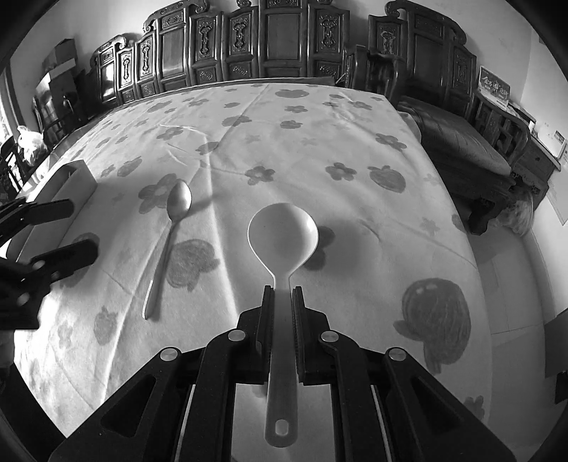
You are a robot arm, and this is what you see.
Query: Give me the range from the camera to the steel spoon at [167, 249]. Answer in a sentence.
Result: The range from the camera to the steel spoon at [167, 249] is 18.3 cm.
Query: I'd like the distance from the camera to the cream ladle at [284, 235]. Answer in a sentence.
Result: The distance from the camera to the cream ladle at [284, 235] is 15.6 cm.
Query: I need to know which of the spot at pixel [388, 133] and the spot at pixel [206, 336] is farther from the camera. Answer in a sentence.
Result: Given the spot at pixel [388, 133] and the spot at pixel [206, 336], the farther one from the lens is the spot at pixel [388, 133].
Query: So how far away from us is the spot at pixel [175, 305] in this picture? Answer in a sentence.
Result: The spot at pixel [175, 305] lies at roughly 15.2 cm from the camera.
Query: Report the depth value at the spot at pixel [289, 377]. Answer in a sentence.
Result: Seen from the camera, the spot at pixel [289, 377] lies at a depth of 8.4 cm.
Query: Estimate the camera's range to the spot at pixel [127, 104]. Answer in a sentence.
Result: The estimated depth of the spot at pixel [127, 104] from the camera is 104.5 cm.
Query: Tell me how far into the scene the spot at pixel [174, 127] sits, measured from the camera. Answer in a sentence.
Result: Measured from the camera, the spot at pixel [174, 127] is 35.1 cm away.
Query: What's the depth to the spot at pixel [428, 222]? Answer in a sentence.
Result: As far as I can tell, the spot at pixel [428, 222] is 19.6 cm from the camera.
